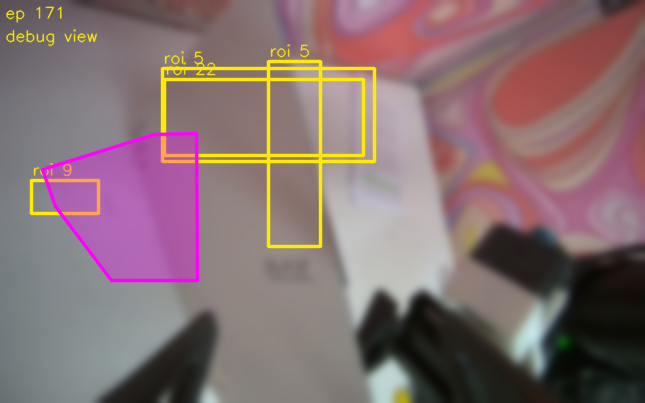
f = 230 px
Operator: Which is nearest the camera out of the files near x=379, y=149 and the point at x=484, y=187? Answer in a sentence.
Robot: Depth-wise, of the files near x=379, y=149 and the point at x=484, y=187, the nearer is the files near x=379, y=149.
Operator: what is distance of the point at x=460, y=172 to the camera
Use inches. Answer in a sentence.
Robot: The point at x=460, y=172 lies at roughly 29.8 in from the camera.
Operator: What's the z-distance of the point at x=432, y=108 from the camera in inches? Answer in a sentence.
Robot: Relative to the camera, the point at x=432, y=108 sits at a depth of 31.2 in.
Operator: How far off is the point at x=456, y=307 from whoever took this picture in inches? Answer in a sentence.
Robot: Seen from the camera, the point at x=456, y=307 lies at a depth of 4.1 in.
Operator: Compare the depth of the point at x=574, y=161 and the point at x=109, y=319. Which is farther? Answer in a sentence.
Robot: In terms of distance to the camera, between the point at x=574, y=161 and the point at x=109, y=319 the larger belongs to the point at x=574, y=161.
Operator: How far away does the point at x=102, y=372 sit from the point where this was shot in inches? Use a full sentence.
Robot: The distance between the camera and the point at x=102, y=372 comes out to 8.7 in.
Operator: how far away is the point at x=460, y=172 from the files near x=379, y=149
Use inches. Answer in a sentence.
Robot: The distance from the files near x=379, y=149 to the point at x=460, y=172 is 14.8 in.
